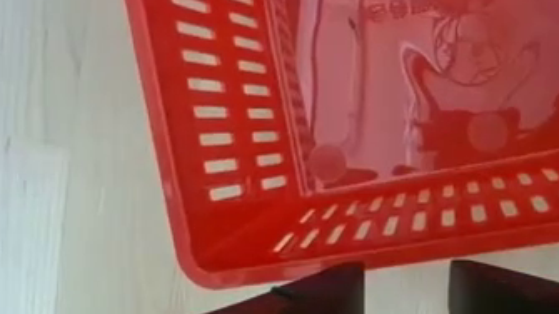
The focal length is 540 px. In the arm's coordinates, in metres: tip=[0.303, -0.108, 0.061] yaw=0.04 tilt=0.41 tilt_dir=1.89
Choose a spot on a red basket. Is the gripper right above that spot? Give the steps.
Red basket: pixel (481, 79)
Where the gripper would land: (409, 267)
Offset right in the picture ≈ 0.023 m
Offset up in the picture ≈ 0.059 m
Picture right, in the arm's axes = (cos(yaw), sin(yaw)) = (cos(0.04), sin(0.04)) = (0.999, 0.040)
Picture up, in the arm's axes = (-sin(yaw), cos(yaw)) = (-0.040, 0.999)
Move = offset right * picture right + offset up * picture up = 0.023 * (0.999, 0.040) + 0.059 * (-0.040, 0.999) = (0.021, 0.060) m
Target = tip + move = (0.303, -0.108) + (0.021, 0.060) = (0.324, -0.048) m
Length of the move = sqrt(0.021^2 + 0.060^2) = 0.064 m
Lined up (within 0.02 m)? 0.064 >= 0.02, so no
